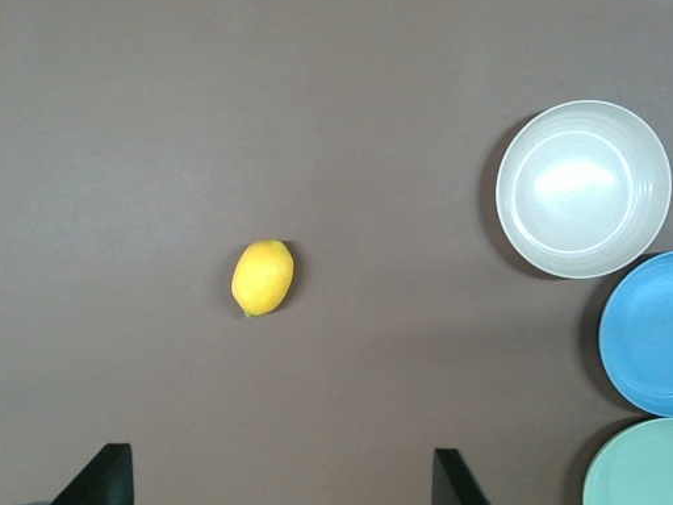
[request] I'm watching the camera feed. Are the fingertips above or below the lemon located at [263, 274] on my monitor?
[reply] below
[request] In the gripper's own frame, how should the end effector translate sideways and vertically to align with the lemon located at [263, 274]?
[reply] 1.8 inches left, then 1.4 inches up
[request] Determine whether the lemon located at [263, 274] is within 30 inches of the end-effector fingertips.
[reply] yes
